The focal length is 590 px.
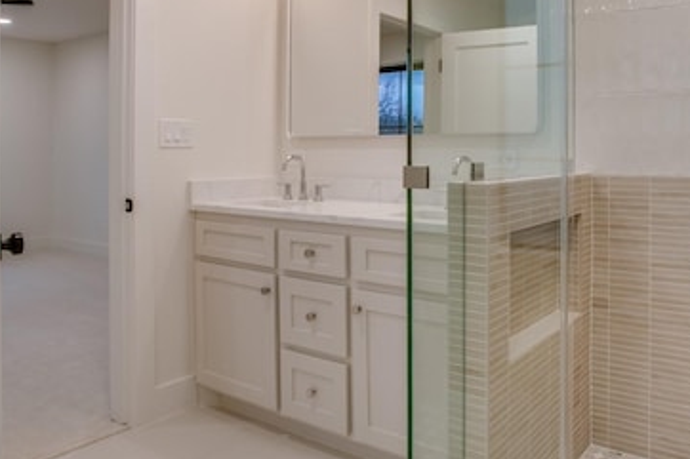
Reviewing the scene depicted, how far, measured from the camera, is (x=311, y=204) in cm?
277

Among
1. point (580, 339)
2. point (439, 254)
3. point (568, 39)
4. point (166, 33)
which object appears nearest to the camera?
point (439, 254)

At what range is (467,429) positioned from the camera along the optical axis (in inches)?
60.1

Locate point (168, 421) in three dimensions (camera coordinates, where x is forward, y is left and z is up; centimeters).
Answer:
(266, 70, -78)

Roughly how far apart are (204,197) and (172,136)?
30cm

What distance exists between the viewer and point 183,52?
2641 millimetres

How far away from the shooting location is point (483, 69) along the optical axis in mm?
1571

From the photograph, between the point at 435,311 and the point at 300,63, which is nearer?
the point at 435,311

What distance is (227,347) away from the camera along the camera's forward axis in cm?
263

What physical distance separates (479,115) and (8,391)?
258 cm

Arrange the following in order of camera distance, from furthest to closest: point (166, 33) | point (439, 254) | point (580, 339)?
point (166, 33)
point (580, 339)
point (439, 254)

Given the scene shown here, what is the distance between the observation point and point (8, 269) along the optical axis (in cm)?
600

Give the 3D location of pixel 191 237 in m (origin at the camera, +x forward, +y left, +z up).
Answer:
(2.76, 0.66, -0.02)

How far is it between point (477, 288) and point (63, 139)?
21.5 ft

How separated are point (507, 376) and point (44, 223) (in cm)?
674

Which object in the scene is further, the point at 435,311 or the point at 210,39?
the point at 210,39

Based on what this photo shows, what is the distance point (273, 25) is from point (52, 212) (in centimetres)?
513

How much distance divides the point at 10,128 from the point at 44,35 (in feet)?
3.48

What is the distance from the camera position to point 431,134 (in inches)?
56.3

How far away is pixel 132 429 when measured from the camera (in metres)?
2.59

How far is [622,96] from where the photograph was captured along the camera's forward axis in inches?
76.6

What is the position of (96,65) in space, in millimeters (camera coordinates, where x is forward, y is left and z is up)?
(6408, 2503, 1715)

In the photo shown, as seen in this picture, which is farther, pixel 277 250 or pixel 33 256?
pixel 33 256
